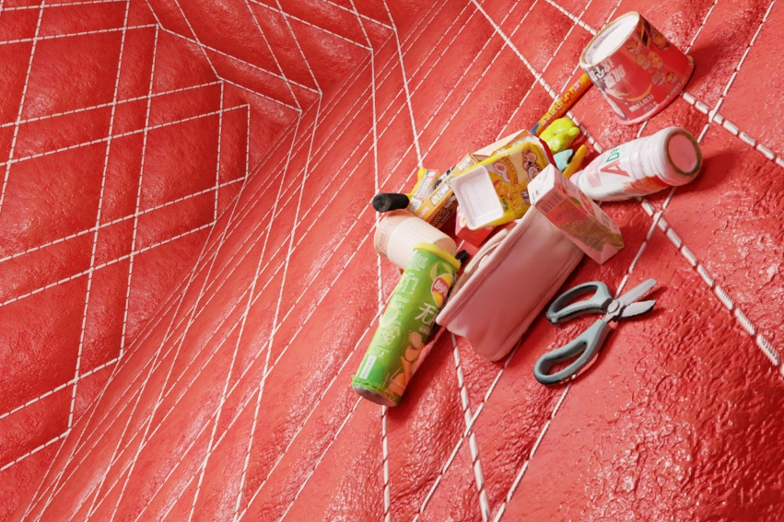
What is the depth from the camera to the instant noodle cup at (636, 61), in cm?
119.4
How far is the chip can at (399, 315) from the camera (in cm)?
114.7
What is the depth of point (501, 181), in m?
1.107
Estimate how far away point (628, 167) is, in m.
1.001
